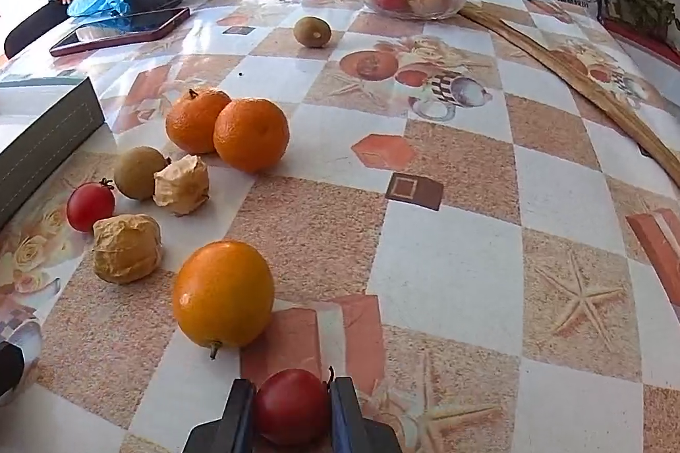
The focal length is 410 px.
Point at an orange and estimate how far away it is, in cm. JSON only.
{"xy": [224, 286], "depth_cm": 12.2}
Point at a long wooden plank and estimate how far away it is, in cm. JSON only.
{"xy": [623, 116], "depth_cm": 19.9}
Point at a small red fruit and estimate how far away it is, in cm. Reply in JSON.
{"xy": [92, 203], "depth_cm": 16.8}
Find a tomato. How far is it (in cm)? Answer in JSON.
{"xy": [290, 411], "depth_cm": 11.1}
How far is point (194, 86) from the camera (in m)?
0.250
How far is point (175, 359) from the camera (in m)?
0.141
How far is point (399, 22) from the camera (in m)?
0.306
